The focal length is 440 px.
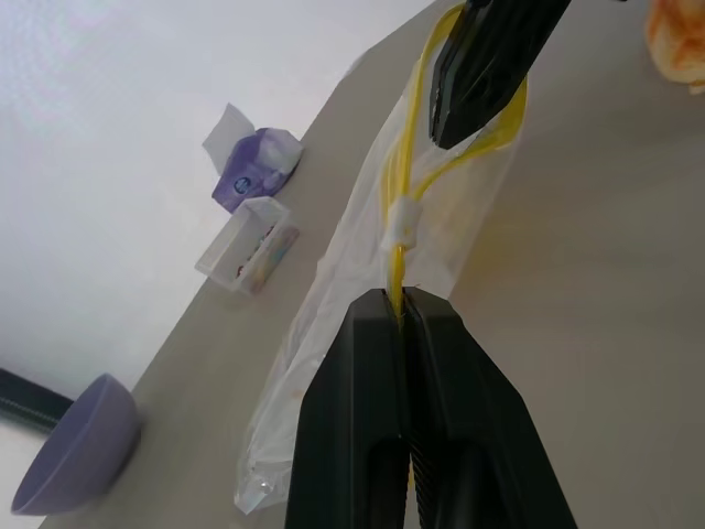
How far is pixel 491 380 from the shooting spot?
6.7 cm

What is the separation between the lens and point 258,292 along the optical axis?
469mm

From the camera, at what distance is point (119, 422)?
44.9cm

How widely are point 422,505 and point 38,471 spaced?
0.563m

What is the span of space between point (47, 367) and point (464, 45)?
2.852ft

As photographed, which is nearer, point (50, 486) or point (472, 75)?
point (472, 75)

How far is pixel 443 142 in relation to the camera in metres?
0.138

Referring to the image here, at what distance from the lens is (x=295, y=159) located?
25.76 inches

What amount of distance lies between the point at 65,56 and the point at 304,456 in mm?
880

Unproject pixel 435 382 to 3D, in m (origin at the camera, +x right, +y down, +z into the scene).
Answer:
(0.012, 0.017, 0.066)

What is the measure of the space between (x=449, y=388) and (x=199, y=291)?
619 mm

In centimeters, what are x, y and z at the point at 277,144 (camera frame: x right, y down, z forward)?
(-11.2, -18.1, 64.7)

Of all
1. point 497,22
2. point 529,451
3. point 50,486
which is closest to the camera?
point 529,451

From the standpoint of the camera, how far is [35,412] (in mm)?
731

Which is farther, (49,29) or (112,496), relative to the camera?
(49,29)

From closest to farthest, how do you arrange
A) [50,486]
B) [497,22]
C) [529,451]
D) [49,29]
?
[529,451] < [497,22] < [50,486] < [49,29]

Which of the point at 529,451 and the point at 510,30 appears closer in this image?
the point at 529,451

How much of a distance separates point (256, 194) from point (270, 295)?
10.47 inches

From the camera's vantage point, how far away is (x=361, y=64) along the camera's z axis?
0.734 metres

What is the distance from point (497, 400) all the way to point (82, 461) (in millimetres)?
478

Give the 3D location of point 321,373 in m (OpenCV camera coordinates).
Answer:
(-0.005, 0.017, 0.070)

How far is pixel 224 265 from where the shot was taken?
0.535 metres

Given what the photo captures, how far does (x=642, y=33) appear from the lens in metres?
0.221
